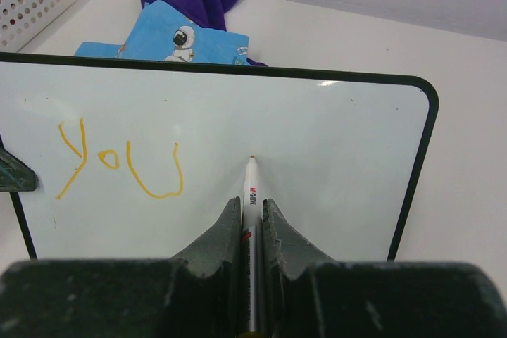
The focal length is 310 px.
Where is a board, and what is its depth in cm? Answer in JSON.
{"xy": [136, 134], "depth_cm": 20.4}
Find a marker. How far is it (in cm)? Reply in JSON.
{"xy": [252, 267], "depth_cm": 10.0}
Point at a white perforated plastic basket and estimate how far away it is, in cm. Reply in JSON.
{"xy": [1, 24], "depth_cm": 43.3}
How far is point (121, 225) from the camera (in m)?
0.229
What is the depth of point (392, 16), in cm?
52.2
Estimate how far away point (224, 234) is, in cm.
9.7
